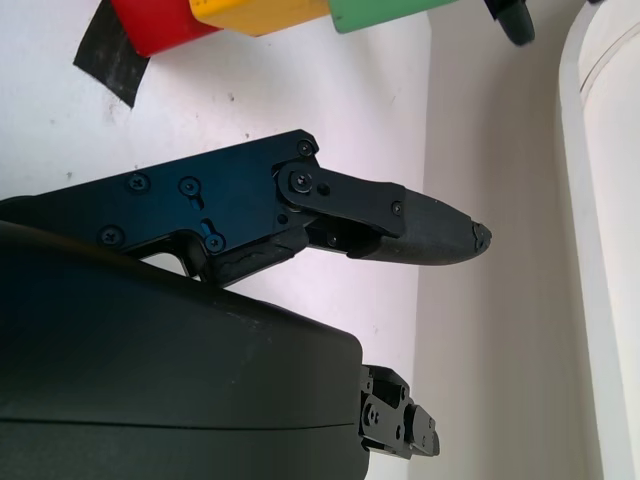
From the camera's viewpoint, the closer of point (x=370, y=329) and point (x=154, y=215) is point (x=154, y=215).
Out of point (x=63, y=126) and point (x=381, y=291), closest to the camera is point (x=63, y=126).
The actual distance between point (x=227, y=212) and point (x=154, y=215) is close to 1.4 centimetres.
